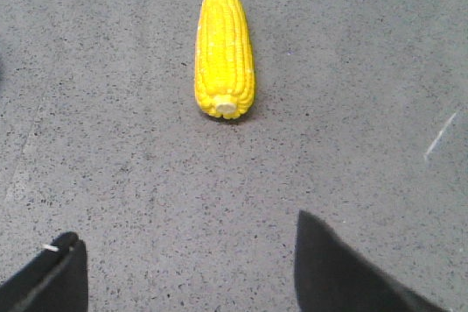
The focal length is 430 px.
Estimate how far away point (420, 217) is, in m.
0.323
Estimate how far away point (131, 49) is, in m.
0.429
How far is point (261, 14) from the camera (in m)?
0.472
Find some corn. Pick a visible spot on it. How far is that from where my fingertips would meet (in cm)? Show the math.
Where the fingertips would meet: pixel (196, 260), depth ~ 11.7 cm
Corn: pixel (226, 51), depth ~ 36.5 cm
Ahead = object depth - fingertip depth = 36.5 - 11.7 = 24.8 cm
Right of the fingertips ~ 3.2 cm
Down from the fingertips ~ -10.9 cm
Straight-line distance = sqrt(ahead**2 + right**2 + down**2) = sqrt(24.8**2 + 3.2**2 + (-10.9)**2) = 27.3 cm
